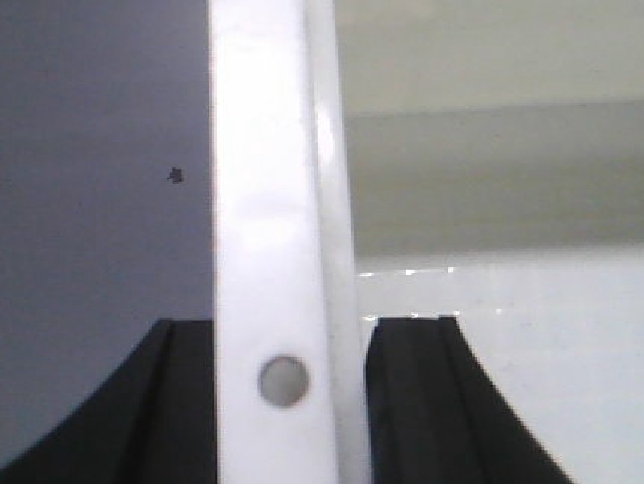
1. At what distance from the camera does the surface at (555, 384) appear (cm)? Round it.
47
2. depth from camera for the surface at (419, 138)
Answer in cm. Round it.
65
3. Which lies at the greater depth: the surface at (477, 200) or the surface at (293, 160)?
surface at (477, 200)
